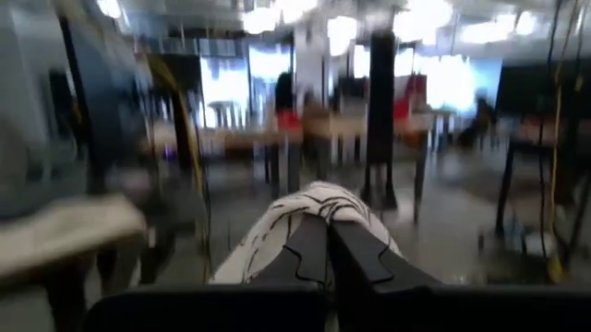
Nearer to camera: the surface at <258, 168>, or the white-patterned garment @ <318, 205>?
white-patterned garment @ <318, 205>
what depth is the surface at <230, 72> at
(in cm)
364.2
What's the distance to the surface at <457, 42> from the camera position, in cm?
337.6
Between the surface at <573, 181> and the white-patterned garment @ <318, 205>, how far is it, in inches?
103.0
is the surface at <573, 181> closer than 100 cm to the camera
No.
